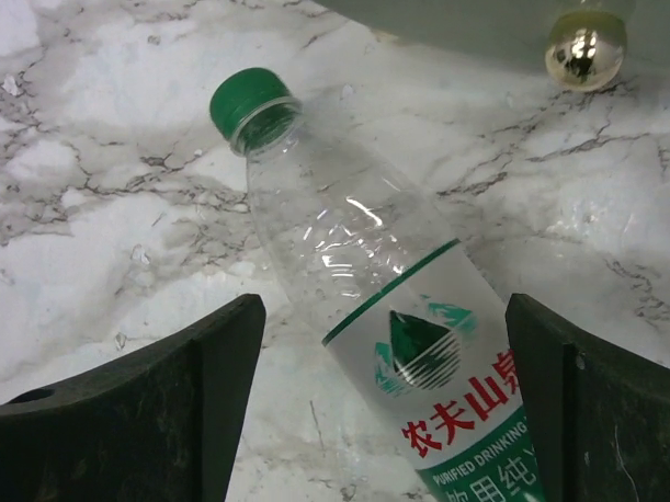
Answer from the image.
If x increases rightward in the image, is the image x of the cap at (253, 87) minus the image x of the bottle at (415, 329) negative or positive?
negative

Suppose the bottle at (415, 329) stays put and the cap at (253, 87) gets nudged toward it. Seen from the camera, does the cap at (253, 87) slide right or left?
right

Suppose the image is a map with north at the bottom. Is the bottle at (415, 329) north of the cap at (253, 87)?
yes

